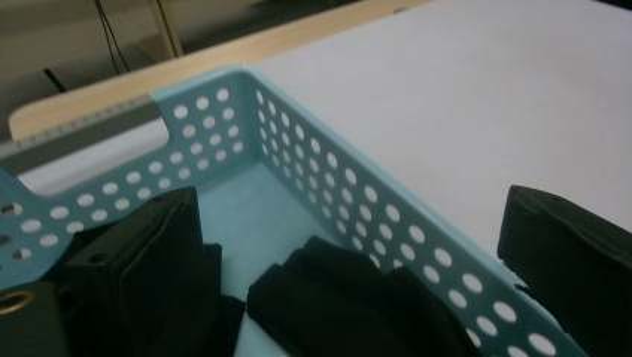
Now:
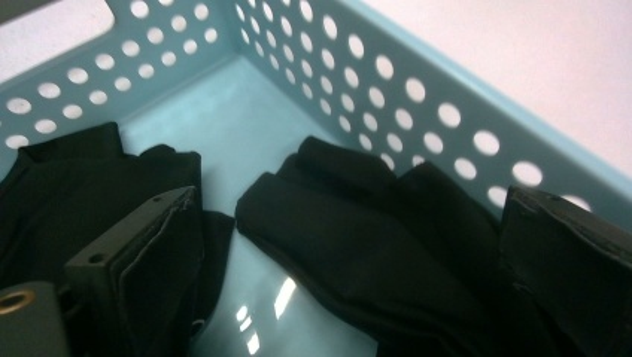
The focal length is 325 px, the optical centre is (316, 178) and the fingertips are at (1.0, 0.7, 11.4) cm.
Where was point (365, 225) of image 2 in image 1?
[355, 316]
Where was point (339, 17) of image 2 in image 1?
[338, 155]
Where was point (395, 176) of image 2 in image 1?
[381, 274]
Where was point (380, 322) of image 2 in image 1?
out of view
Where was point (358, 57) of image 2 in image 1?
[352, 183]
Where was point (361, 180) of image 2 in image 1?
[352, 276]
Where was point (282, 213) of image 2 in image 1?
[287, 302]
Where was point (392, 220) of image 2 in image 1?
[377, 313]
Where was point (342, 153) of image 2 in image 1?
[338, 252]
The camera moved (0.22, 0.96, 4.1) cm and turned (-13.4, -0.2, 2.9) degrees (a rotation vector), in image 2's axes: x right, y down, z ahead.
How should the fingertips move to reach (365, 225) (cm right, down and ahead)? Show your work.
Same point in image 1: (355, 316)
Lens distortion: small
Without the rotation = (355, 316) rotated by (13.4, 0.2, -2.9) degrees = (358, 231)
Shift in x = 358 - 365 = -7 px, too small to triangulate
Depth by eye ≈ 13.8 cm
Right of the camera = (x - centre x) · depth / focal length = (365 - 316) · 13.8 / 325 = 2.1 cm
Down from the camera = (y - centre y) · depth / focal length = (225 - 178) · 13.8 / 325 = 2.0 cm
From the fingertips = (right, down, depth) - fingertips = (2.1, 2.0, 13.8) - (1.0, 0.7, 11.4) = (1.1, 1.3, 2.4) cm
Is that point where the fingertips would close? no
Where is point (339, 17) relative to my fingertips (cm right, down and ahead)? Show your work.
Same point in image 1: (338, 155)
Lens distortion: small
Without the rotation = (338, 155) rotated by (13.4, 0.2, -2.9) degrees = (337, 75)
Shift in y = 75 - 17 = 58 px
Pixels from centre = 75 - 178 = -103 px
Depth = (focal length · move down - pixels from centre · move ahead) / shift = (325 · 0.96 - (-103) · 4.1) / 58 = (312 - (-422.3)) / 58 = 734.3 / 58 = 12.7 cm
Right of the camera = (x - centre x) · depth / focal length = (339 - 316) · 12.7 / 325 = 0.9 cm
Down from the camera = (y - centre y) · depth / focal length = (17 - 178) · 12.7 / 325 = -6.3 cm
From the fingertips = (right, down, depth) - fingertips = (0.9, -6.3, 12.7) - (1.0, 0.7, 11.4) = (-0.1, -7.0, 1.3) cm
Is that point where the fingertips would close? no
